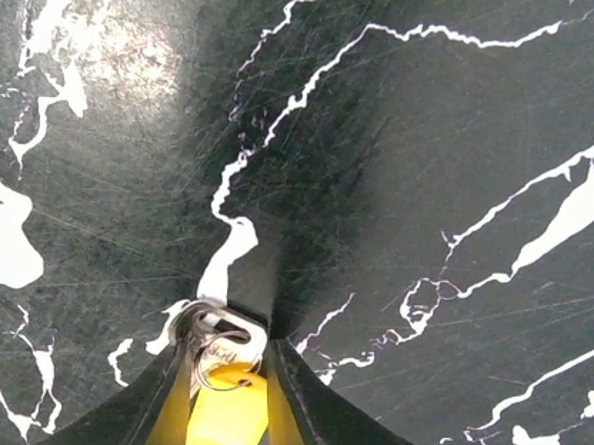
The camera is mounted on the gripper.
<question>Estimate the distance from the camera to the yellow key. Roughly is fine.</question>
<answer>16 centimeters</answer>
